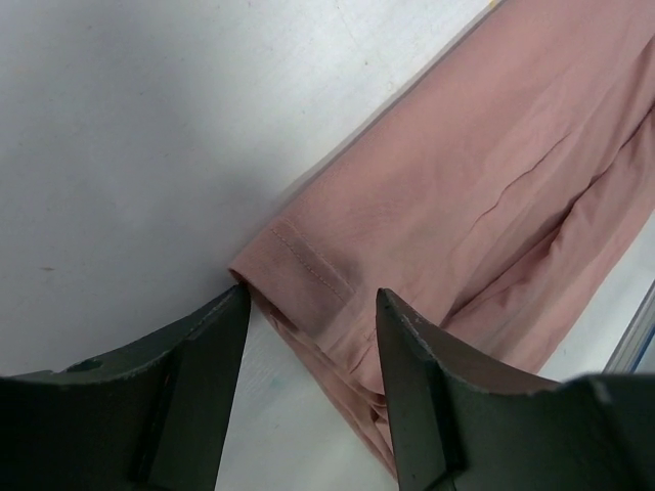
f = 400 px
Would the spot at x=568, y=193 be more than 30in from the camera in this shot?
No.
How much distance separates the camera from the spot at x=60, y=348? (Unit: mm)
121mm or so.
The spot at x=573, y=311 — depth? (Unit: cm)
Roughly 32.1cm.
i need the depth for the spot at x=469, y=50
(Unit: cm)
Roughly 19.3cm from the viewpoint.
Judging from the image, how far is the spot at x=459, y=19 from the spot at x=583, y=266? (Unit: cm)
My estimate is 21.6cm.
